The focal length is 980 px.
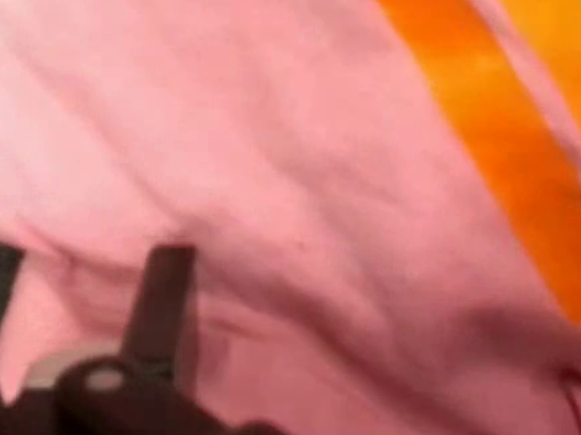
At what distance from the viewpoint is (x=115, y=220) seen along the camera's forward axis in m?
0.154

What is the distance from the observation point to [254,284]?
15.2 cm

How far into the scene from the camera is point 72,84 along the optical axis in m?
0.155

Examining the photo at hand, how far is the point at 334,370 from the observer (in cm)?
15.3

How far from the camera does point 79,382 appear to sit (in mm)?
115

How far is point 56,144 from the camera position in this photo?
0.155m

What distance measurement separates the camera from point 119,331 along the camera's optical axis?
158mm

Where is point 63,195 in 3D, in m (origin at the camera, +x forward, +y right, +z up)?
(0.155, -0.036, 0.004)

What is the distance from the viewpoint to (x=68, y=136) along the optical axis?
155 mm

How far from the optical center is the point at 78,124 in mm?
155
